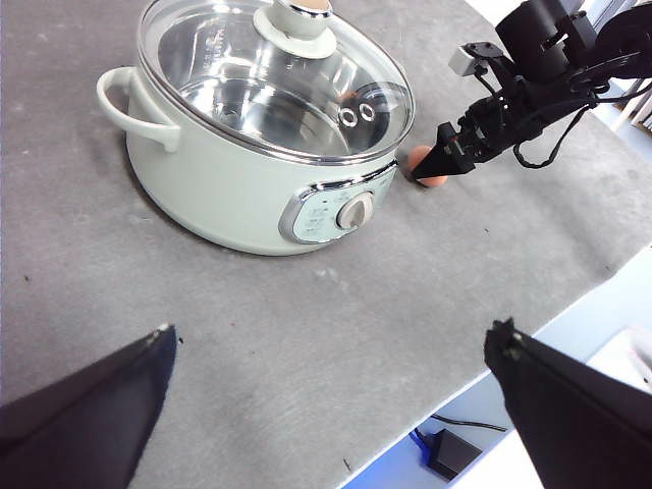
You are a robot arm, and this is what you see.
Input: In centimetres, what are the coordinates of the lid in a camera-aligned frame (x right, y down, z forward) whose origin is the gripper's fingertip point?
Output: [-11.8, -21.2, 30.4]
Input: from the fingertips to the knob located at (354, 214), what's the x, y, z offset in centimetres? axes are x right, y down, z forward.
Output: [1.8, -5.3, 26.4]
